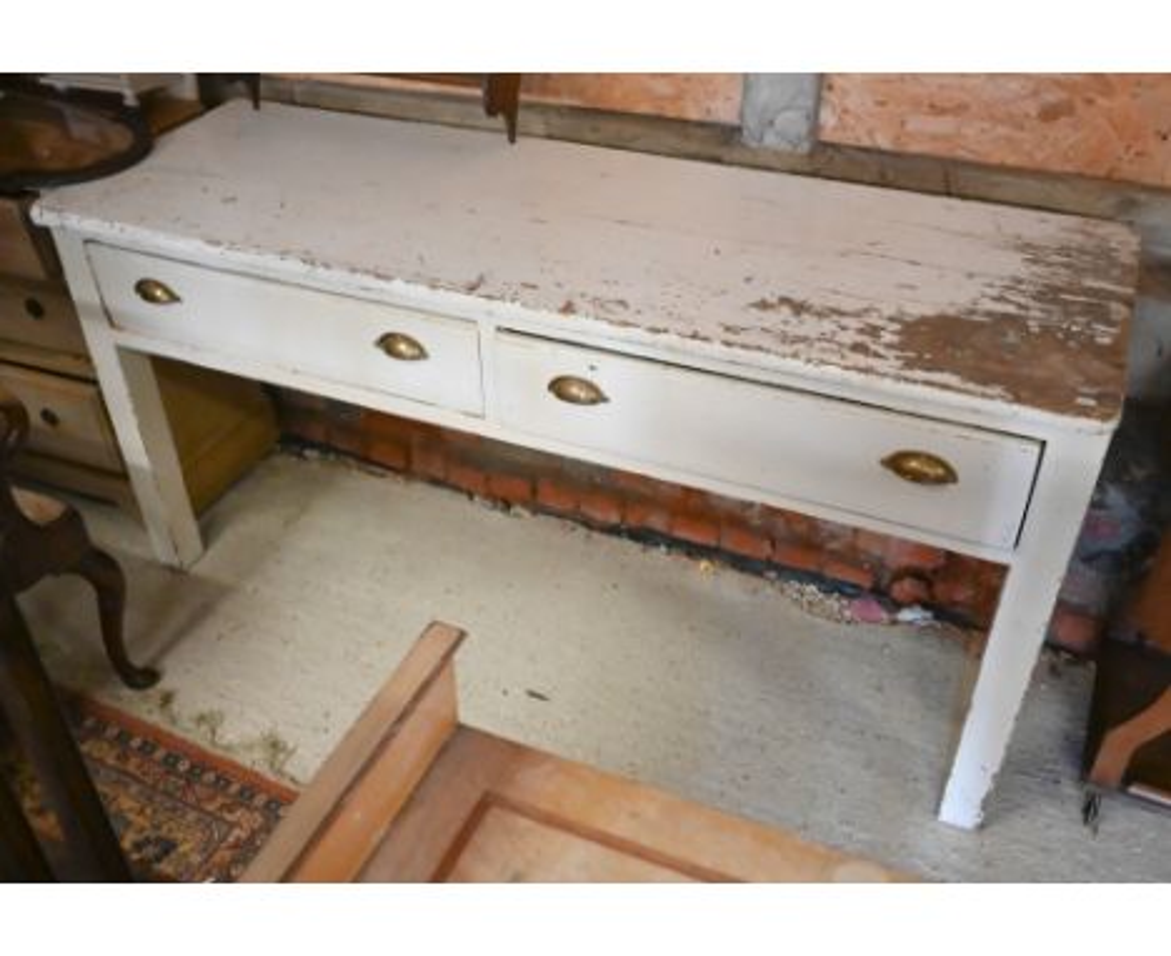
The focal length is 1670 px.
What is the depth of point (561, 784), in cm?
234.3
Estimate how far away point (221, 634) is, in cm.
321.1
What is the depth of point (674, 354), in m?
2.479
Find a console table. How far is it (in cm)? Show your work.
Position in the image: (629, 329)
Endpoints: (36, 216), (1109, 426)
Size in pixels = √((1109 − 36)² + (426 − 216)²) = 1093 px
Actual size ≈ 172.0 cm
Distance from the camera = focal length × actual size ÷ size in pixels = 1670 × 172.0 ÷ 1093 = 262.8 cm
